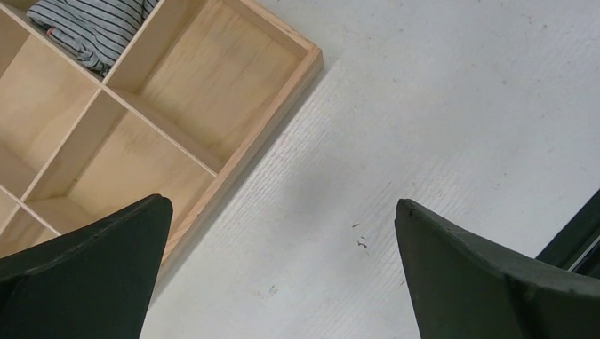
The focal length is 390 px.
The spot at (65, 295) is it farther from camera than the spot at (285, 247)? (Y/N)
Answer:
N
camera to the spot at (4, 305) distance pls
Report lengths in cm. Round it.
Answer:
~7 centimeters
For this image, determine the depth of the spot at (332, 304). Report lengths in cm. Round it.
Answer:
~32 centimeters
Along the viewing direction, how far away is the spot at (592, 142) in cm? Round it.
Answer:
~29 centimeters
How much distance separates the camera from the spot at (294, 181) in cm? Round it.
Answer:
~32 centimeters
